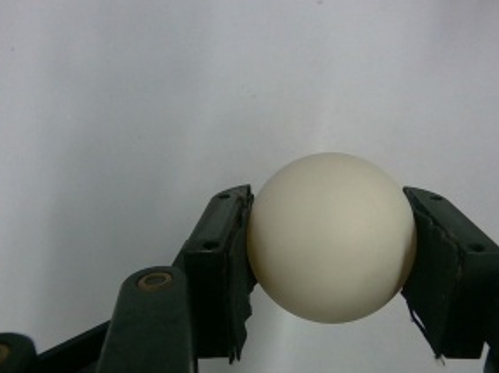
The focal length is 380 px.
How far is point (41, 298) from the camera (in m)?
0.166
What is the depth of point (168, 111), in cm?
17.2
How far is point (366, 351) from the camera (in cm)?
17.8
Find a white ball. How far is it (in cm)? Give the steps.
Pixel: (330, 233)
Edge pixels: (247, 237), (415, 237)
Size in pixels = 415 − 247 = 168 px
True size ≈ 3.3 cm
Distance = focal length × true size / size in pixels = 380 × 3.3 / 168 = 7.5 cm
